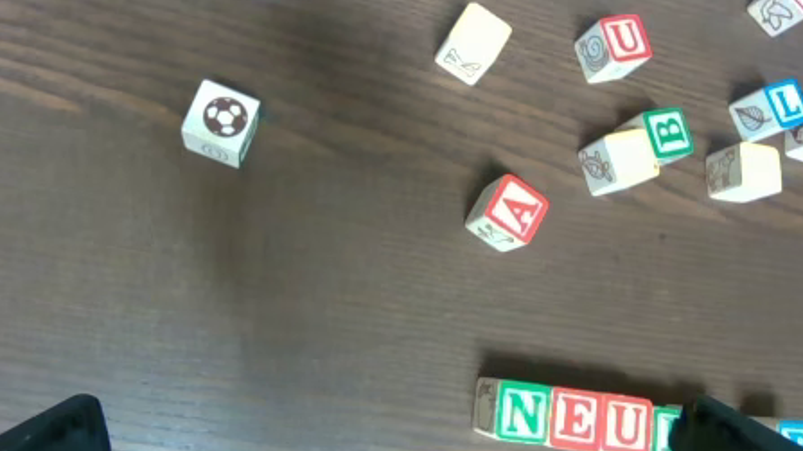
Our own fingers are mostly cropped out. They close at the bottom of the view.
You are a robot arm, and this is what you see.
Looking at the image, how far left or right of the fingertips is the J-marked block at pixel (220, 126) (inches)?
3.2 left
Along the approach axis, how far is the J-marked block at pixel (220, 126) ahead of the jaws (inches)?
8.2
